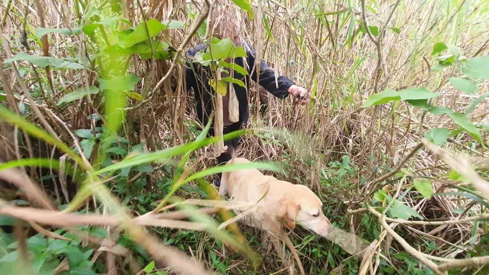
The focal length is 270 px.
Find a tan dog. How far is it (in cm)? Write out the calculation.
Location: (274, 201)
Edges: (222, 178), (333, 228)
Size in the image = sqrt((333 - 222)**2 + (228 - 178)**2) = 122 px
Real size ~ 85.3 cm
Depth = focal length * real size / size in the image = 270 * 85.3 / 122 = 188.8 cm
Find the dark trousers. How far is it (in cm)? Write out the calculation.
Location: (229, 144)
Edges: (219, 179), (235, 122)
Size in the image = sqrt((235 - 219)**2 + (179 - 122)**2) = 59 px
Real size ~ 59.4 cm
Depth = focal length * real size / size in the image = 270 * 59.4 / 59 = 271.8 cm
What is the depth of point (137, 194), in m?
1.583
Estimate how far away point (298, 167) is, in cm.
222.1
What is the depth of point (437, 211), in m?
2.027
